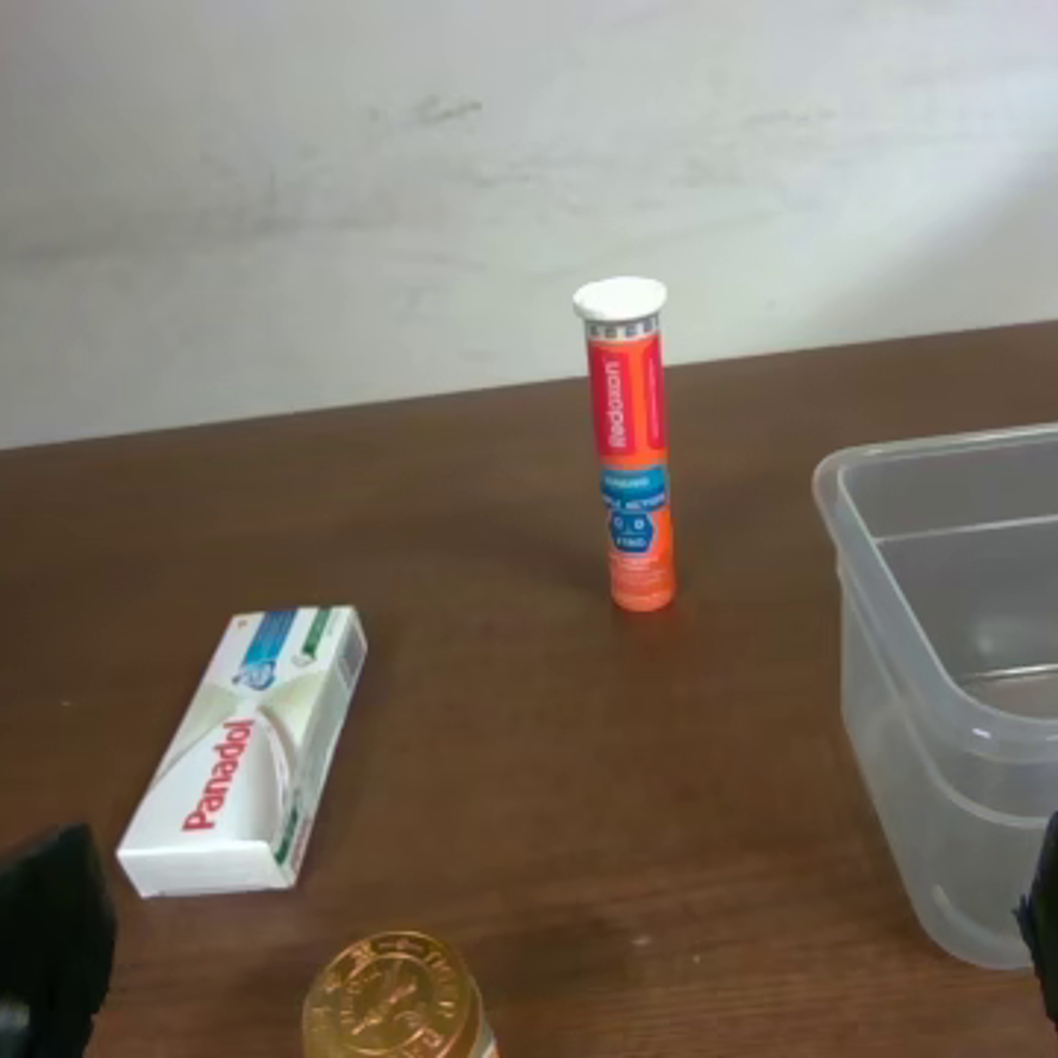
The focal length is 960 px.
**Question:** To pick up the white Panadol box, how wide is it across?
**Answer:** 5.4 centimetres

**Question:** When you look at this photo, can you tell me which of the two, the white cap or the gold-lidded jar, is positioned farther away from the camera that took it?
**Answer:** the white cap

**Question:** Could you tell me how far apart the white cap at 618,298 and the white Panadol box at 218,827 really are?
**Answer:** 22.0 centimetres

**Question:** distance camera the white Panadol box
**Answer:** 29.5 centimetres

